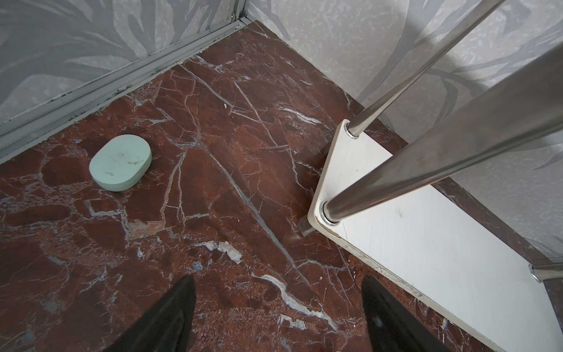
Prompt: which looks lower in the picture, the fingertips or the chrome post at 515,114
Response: The fingertips are lower in the picture.

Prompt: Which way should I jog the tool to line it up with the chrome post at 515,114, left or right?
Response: For the chrome post at 515,114, it's right.

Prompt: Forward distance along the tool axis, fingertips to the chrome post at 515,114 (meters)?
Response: 0.044 m ahead.

